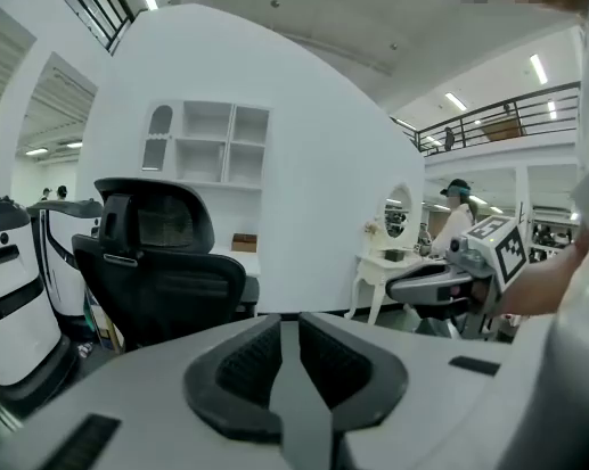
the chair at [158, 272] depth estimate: 304 mm
